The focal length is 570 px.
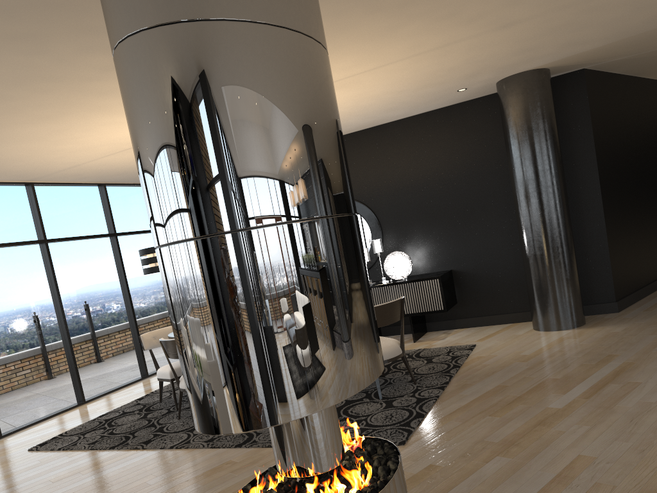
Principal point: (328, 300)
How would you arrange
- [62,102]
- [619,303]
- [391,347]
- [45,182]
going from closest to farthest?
[62,102] < [391,347] < [619,303] < [45,182]

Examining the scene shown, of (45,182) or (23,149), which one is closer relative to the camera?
(23,149)

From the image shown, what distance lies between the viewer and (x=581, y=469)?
9.68 feet

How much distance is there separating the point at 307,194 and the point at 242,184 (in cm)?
22

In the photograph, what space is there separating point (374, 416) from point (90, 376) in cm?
437

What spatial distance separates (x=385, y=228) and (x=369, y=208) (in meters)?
0.35

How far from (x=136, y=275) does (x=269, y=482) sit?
6.50 meters

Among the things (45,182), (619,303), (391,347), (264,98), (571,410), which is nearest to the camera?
(264,98)

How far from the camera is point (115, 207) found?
310 inches

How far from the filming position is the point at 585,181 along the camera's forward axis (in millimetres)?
6366

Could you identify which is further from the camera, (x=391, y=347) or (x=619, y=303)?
(x=619, y=303)

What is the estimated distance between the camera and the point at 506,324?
6963mm

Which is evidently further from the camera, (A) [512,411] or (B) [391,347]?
(B) [391,347]

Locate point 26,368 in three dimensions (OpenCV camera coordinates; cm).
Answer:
(-342, 76, 641)

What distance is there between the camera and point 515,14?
4.03 metres

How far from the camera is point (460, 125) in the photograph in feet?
22.4

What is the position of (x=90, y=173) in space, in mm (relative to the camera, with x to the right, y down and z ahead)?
(-2880, -1536, 6844)

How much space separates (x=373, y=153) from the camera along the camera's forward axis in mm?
7325

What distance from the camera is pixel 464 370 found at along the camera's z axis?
5245 mm

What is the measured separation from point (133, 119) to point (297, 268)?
647 mm

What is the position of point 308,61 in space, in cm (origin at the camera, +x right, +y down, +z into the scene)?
(-6, -78, 184)

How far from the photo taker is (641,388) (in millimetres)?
3953

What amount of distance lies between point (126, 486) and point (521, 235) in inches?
183
